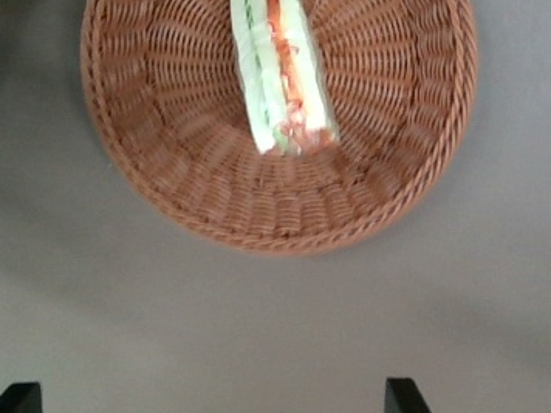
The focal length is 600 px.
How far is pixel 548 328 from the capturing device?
1.817 feet

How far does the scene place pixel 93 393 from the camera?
2.062 feet

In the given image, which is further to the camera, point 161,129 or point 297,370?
point 297,370

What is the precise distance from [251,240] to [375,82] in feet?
0.531

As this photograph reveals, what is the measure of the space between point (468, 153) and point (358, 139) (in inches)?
3.80

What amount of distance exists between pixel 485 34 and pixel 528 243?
0.189 metres

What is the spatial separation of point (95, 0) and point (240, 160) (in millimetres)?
171

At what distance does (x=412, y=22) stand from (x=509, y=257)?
229 millimetres

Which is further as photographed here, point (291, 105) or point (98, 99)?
point (98, 99)

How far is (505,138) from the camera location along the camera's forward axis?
0.495 m

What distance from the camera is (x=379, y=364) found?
1.918 ft

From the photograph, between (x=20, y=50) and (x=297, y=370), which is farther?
(x=297, y=370)

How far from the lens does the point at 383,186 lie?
478mm

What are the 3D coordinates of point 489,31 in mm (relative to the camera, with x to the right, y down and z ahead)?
(172, -140, 465)

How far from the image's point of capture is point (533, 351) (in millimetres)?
564

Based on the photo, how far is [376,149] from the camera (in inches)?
19.50

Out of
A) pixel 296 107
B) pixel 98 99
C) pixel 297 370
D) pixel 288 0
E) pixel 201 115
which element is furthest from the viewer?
pixel 297 370

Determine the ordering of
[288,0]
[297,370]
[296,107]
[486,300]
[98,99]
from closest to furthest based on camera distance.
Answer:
[296,107] → [288,0] → [98,99] → [486,300] → [297,370]

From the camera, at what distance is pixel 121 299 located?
58.7cm

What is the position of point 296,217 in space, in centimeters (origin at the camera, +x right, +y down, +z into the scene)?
(1.8, 0.8, 50.0)

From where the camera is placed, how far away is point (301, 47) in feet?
1.285

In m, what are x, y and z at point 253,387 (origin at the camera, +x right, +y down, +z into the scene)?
(-0.021, 0.176, 0.608)

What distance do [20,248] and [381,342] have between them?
1.150 feet
